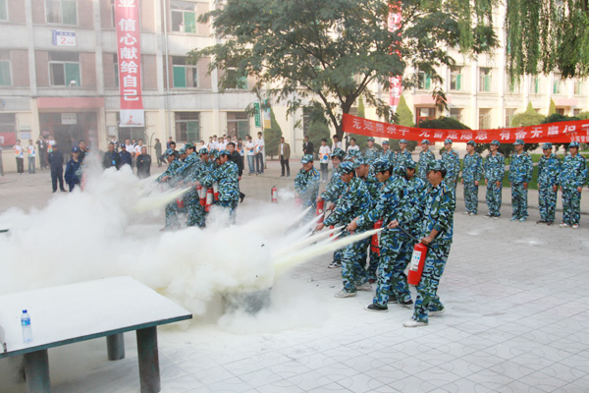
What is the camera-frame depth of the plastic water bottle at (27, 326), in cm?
364.6
